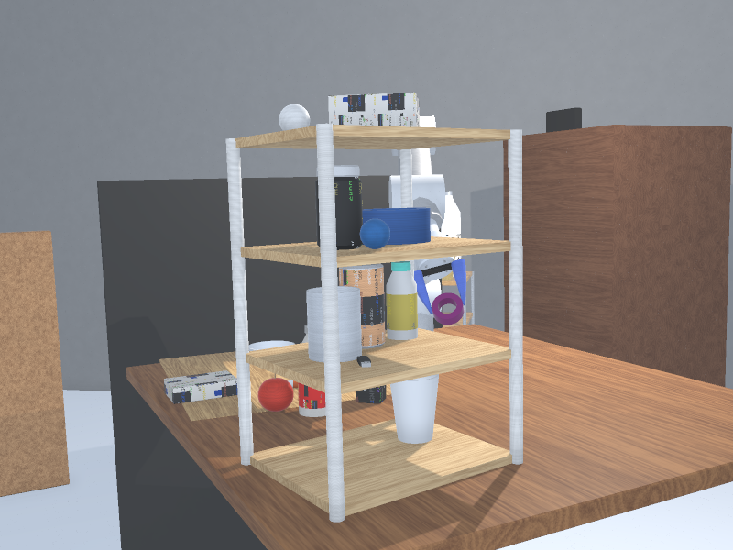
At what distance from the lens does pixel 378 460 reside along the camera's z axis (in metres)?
1.086

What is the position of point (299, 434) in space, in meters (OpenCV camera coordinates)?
(-0.111, 0.262, 1.255)

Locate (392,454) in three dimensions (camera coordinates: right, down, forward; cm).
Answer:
(3.8, 26.1, 111.1)

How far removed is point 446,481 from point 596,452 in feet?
0.841

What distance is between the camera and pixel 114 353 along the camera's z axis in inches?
76.58

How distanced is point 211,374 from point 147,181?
0.638 metres

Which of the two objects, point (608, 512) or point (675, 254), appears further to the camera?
point (675, 254)

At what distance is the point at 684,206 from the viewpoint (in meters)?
2.696

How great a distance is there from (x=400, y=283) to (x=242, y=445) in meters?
0.336

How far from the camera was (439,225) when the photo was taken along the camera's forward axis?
1435mm

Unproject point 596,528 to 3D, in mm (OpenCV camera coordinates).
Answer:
(765, 844, 2539)

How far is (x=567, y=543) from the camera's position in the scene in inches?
96.11

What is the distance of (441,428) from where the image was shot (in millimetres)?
1223

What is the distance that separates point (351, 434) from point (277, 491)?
213 mm

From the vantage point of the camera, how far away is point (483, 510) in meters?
0.941

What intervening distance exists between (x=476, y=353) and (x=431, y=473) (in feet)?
0.575

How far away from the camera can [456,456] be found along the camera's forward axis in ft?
3.596

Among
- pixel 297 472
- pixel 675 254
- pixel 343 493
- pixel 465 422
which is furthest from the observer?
pixel 675 254

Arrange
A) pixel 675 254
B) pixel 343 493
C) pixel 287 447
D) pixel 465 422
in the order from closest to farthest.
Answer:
pixel 343 493 < pixel 287 447 < pixel 465 422 < pixel 675 254

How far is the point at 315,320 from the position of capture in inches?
40.59

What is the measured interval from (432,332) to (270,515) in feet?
1.361

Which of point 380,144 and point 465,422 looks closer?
point 380,144
